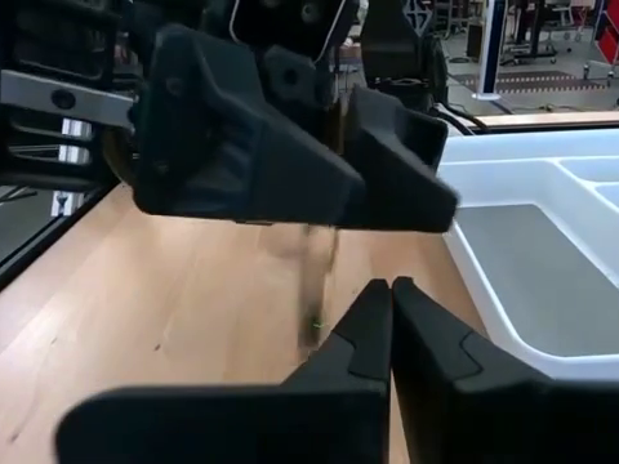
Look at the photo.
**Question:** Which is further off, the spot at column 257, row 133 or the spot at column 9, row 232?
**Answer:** the spot at column 9, row 232

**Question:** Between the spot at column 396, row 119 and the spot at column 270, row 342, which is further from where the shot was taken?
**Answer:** the spot at column 270, row 342

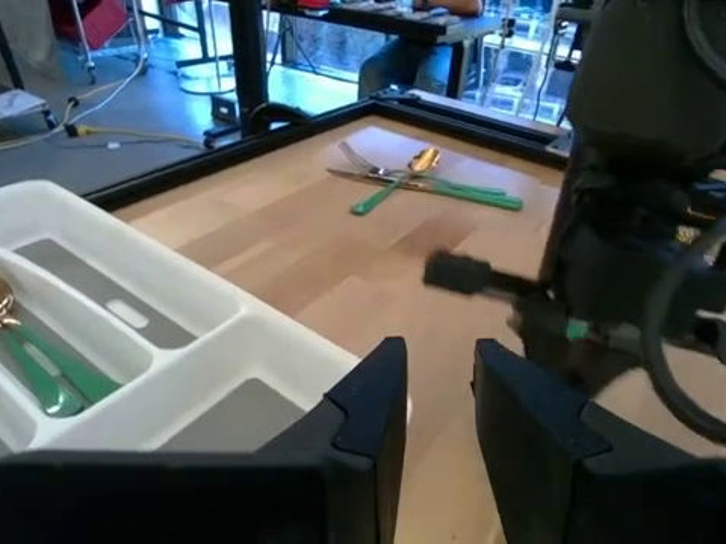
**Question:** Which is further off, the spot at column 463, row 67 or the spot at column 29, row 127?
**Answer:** the spot at column 29, row 127

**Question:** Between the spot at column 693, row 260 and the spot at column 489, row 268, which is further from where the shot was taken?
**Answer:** the spot at column 489, row 268

